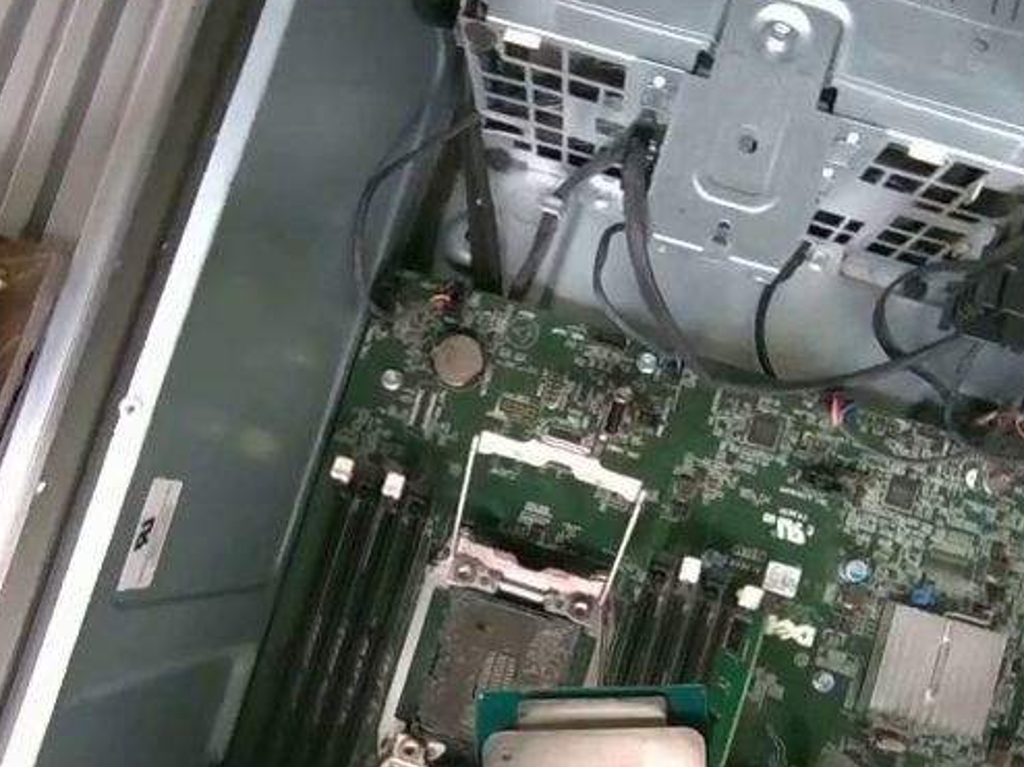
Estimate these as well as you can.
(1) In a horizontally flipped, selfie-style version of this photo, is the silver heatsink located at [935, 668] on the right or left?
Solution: left
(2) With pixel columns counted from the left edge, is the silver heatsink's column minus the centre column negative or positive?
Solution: positive
